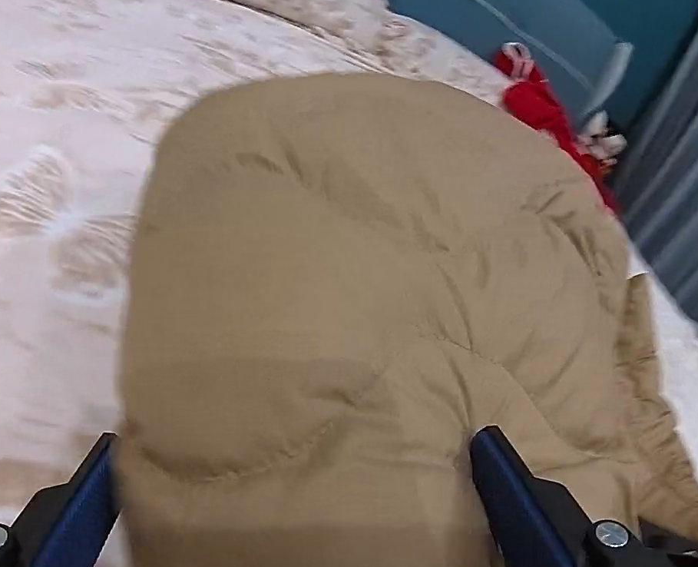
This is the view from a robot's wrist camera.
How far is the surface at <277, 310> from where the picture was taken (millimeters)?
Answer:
114 mm
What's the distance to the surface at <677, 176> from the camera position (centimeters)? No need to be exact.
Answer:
162 cm
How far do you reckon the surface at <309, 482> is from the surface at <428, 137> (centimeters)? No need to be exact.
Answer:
13 cm
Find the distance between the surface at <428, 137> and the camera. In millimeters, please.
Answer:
174 mm
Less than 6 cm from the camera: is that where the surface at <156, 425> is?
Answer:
no
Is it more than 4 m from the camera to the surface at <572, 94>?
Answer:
no
